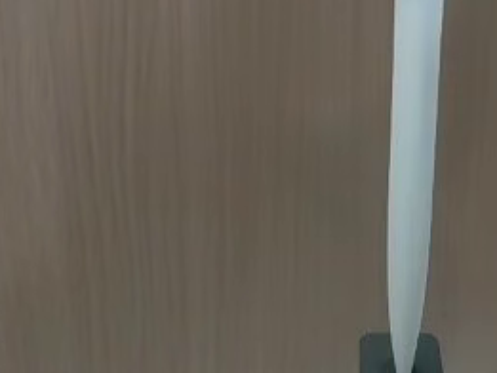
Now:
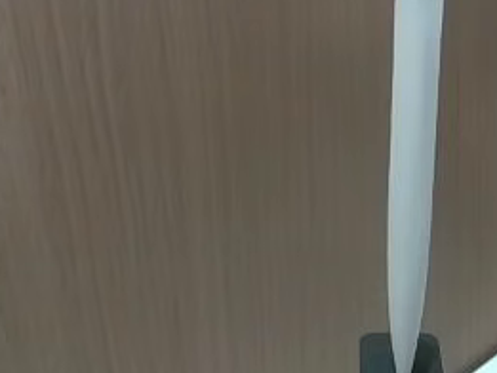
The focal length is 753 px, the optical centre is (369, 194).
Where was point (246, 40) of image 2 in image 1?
[248, 133]
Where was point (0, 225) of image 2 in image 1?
[32, 289]
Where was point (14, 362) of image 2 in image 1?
out of view
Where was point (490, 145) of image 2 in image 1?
[457, 222]
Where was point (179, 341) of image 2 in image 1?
out of view
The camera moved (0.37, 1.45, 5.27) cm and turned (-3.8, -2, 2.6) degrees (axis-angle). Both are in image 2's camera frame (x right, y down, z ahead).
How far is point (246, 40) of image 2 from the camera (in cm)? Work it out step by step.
Match in image 1: (248, 133)
Lens distortion: small
Without the rotation = (248, 133) rotated by (3.8, 2, -2.6) degrees = (270, 88)
Parallax in y = 88 − 40 = 48 px
Pixels from centre = 88 − 194 = -106 px
Depth = (focal length × move down − pixels from centre × move ahead) ÷ parallax = (753 × 1.45 − (-106) × 5.27) ÷ 48 = (1091.85 − (-558.62)) ÷ 48 = 1650.47 ÷ 48 = 34.4 cm
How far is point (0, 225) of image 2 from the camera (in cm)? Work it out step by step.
Match in image 1: (32, 289)
Lens distortion: small
Without the rotation = (32, 289) rotated by (3.8, 2, -2.6) degrees = (69, 252)
Parallax in x = 69 − 0 = 69 px
Pixels from centre = 69 − 369 = -300 px
Depth = (focal length × move right − pixels from centre × move ahead) ÷ parallax = (753 × 0.37 − (-300) × 5.27) ÷ 69 = (278.61 − (-1581)) ÷ 69 = 1859.61 ÷ 69 = 27.0 cm
